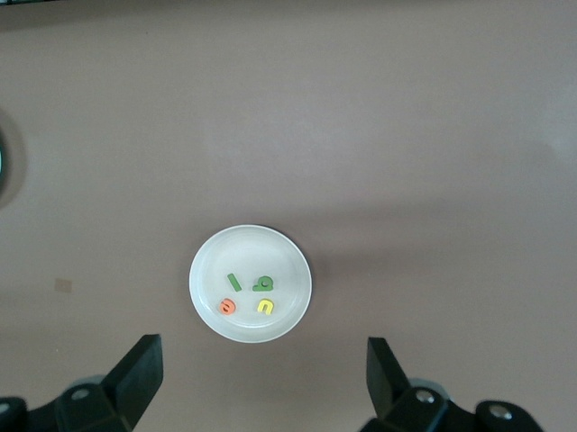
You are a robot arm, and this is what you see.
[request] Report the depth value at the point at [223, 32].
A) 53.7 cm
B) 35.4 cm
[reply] A
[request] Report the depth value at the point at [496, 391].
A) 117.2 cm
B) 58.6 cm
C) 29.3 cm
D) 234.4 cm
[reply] B
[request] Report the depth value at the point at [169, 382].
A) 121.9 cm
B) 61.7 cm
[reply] B
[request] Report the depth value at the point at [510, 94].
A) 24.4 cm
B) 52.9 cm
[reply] B
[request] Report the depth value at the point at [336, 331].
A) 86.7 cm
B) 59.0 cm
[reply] B
